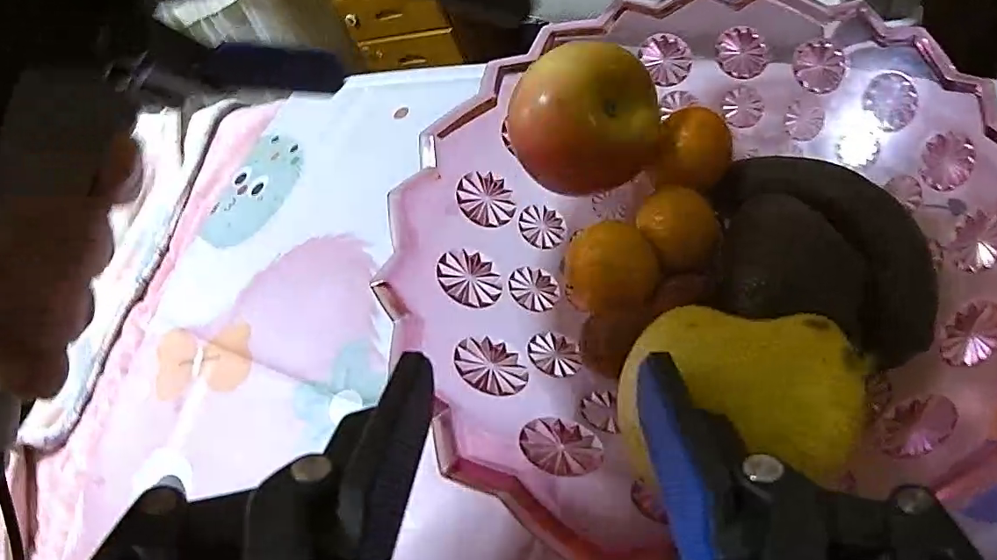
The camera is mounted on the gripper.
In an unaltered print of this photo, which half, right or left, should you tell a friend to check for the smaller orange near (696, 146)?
right
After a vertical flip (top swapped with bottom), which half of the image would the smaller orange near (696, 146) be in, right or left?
right
